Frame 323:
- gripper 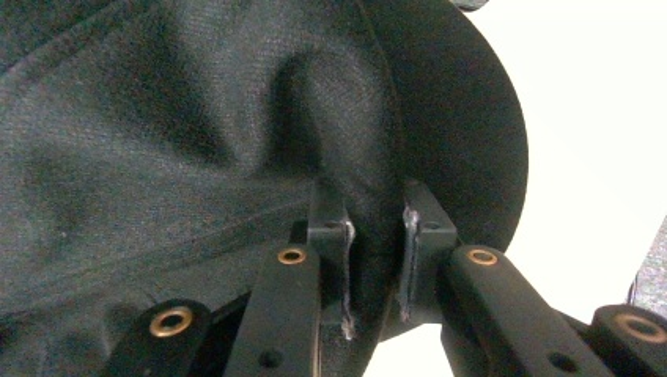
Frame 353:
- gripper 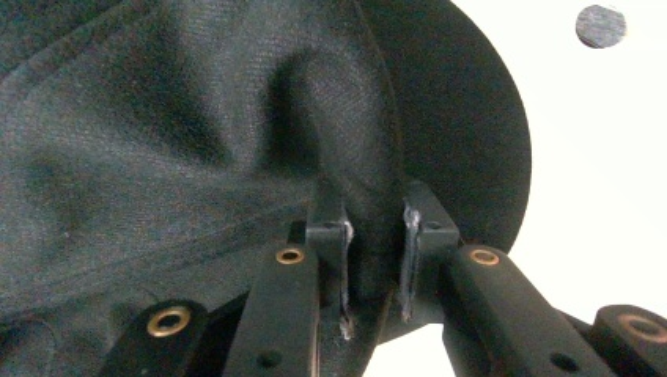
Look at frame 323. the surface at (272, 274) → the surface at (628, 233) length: 408mm.
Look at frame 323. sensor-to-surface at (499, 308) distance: 59mm.
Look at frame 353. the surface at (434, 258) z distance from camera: 81mm.
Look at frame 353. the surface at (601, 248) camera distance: 330mm.
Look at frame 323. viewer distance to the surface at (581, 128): 346mm.
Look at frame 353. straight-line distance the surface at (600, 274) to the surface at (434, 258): 351mm.
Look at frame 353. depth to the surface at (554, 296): 343mm.
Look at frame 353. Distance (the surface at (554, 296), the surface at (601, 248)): 64mm.
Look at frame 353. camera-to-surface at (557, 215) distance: 338mm.
